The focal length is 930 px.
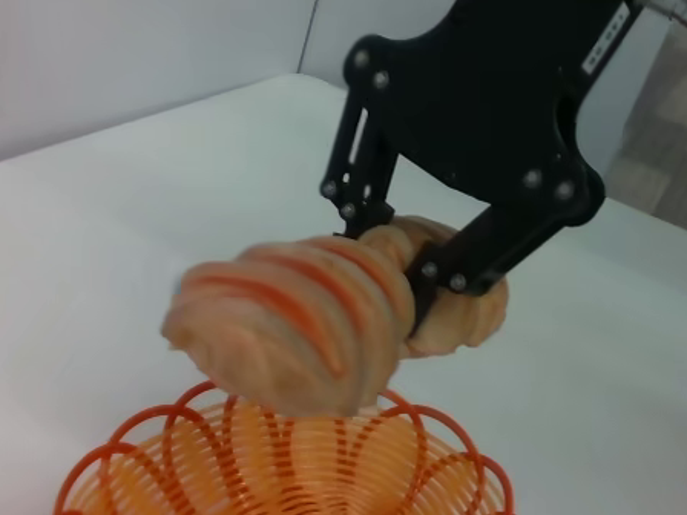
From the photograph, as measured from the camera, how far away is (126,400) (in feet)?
1.33

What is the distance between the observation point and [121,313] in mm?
461

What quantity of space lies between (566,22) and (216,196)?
40.1 cm

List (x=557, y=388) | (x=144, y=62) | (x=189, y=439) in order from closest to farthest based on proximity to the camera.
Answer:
(x=189, y=439)
(x=557, y=388)
(x=144, y=62)

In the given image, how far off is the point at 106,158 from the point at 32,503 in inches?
12.28

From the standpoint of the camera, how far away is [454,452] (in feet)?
1.23

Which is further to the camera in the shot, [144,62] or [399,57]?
[144,62]

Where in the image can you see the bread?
[289, 318]

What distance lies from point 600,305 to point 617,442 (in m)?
0.15

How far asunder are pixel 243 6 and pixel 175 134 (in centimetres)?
13.6

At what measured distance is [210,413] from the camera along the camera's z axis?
1.135ft

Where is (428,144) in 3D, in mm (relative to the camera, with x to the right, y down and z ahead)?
(23, -30, 252)

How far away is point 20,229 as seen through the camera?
506 mm

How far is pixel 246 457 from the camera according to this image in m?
0.35

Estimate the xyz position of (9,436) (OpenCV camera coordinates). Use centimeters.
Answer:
(-13.0, 7.0, 36.9)

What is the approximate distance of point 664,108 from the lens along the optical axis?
3675mm

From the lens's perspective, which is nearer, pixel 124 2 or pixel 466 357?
pixel 466 357

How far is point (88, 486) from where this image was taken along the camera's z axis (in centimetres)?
30.3
